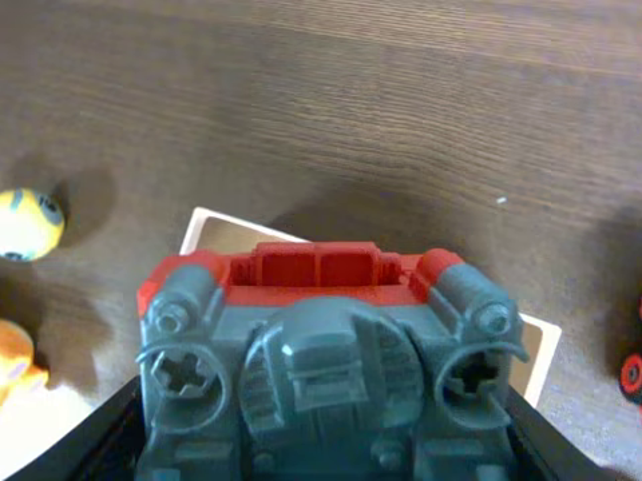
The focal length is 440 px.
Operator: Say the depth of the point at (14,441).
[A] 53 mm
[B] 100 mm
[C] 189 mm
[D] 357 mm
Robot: [D] 357 mm
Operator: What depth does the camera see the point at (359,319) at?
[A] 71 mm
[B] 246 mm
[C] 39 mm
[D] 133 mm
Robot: [A] 71 mm
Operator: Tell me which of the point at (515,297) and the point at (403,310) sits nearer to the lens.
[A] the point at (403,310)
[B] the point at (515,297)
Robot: [A] the point at (403,310)
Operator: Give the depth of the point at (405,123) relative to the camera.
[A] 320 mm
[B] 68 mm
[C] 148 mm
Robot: [A] 320 mm
